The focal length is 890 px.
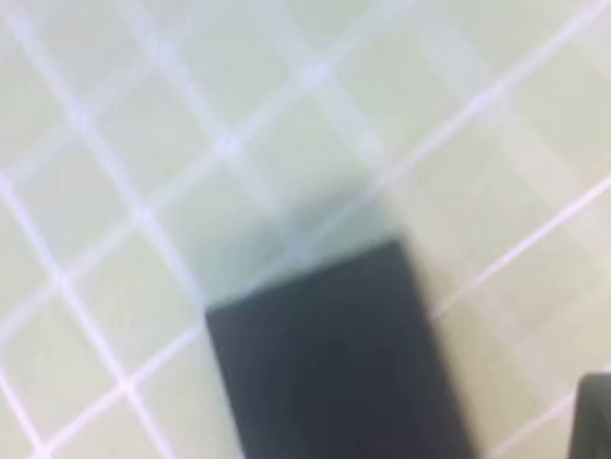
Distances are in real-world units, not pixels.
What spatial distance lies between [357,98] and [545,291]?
103 millimetres

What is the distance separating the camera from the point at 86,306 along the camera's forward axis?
1.193ft

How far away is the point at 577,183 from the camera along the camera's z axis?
1.065 ft

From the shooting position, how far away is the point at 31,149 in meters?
0.385

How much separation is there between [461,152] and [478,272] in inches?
1.80

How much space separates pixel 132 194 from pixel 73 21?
8.3cm

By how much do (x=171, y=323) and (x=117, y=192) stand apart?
0.061m

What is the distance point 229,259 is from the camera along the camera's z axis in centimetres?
35.2

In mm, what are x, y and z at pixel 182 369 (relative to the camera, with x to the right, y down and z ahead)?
(-48, 55, 348)

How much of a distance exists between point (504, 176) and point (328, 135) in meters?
0.069

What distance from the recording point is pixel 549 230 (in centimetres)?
32.4

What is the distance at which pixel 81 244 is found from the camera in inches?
14.56

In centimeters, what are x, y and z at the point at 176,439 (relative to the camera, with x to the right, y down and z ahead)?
(-5.0, 8.1, 34.3)

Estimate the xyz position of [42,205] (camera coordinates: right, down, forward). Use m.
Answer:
(-0.111, -0.010, 0.378)

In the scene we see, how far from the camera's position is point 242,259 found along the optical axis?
1.152 feet

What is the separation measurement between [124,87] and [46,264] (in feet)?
0.265

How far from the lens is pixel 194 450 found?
34.0 centimetres

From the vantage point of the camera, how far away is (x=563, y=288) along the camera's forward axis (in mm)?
318
